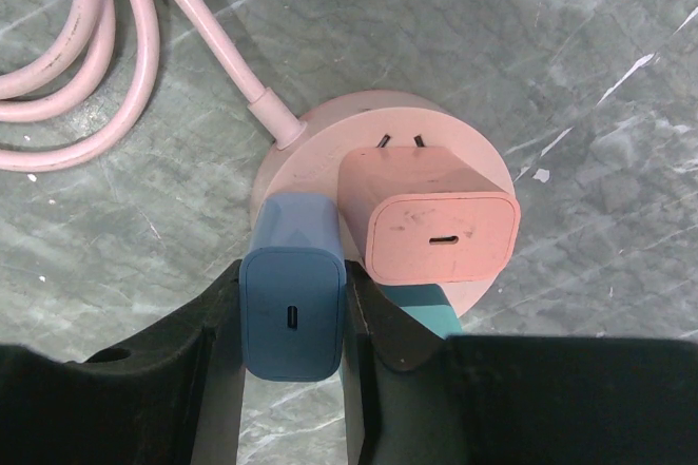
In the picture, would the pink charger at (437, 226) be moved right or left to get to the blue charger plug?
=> left
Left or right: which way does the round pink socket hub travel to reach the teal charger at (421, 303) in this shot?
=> right
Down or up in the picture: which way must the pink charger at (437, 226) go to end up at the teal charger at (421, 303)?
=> down
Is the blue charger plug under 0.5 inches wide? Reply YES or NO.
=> NO
